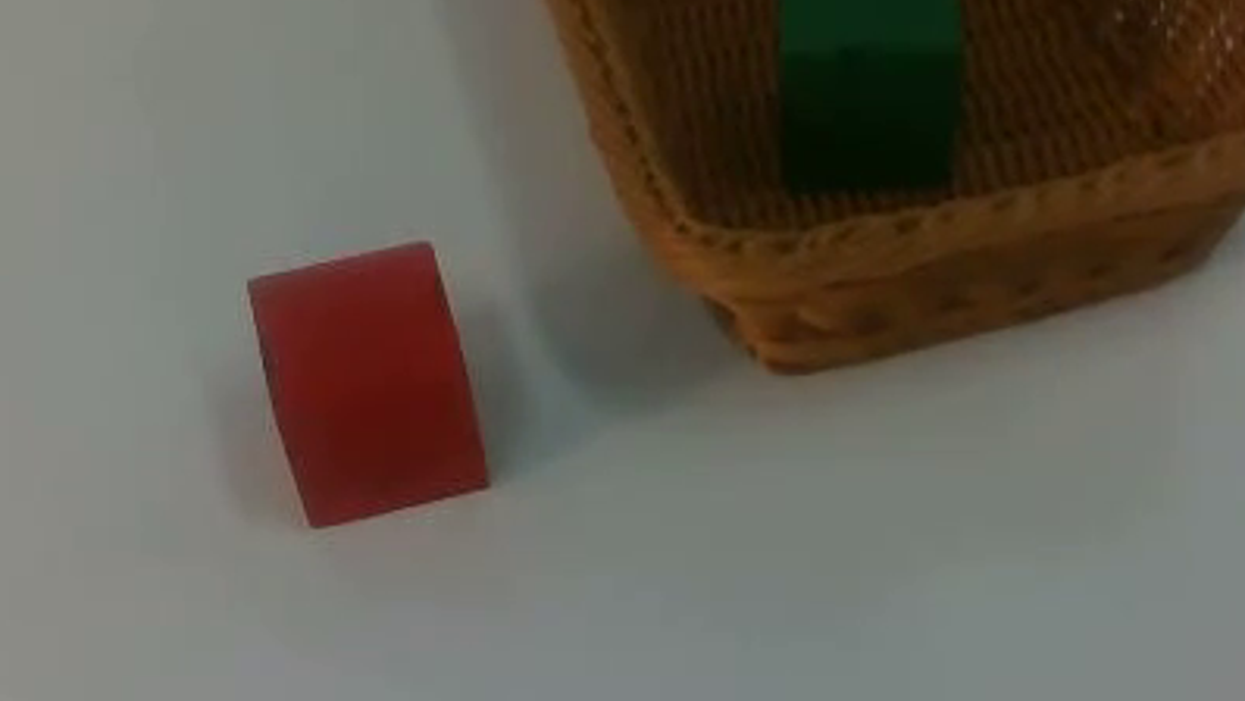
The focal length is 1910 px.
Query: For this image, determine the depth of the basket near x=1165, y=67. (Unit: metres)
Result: Estimated at 0.562 metres.
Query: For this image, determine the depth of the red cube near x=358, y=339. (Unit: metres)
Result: Estimated at 0.481 metres.
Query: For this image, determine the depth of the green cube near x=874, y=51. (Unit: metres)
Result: Estimated at 0.516 metres.
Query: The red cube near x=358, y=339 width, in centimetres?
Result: Somewhere near 4.8 centimetres.
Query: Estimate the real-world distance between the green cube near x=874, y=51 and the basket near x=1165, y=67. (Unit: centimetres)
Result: roughly 10.3 centimetres
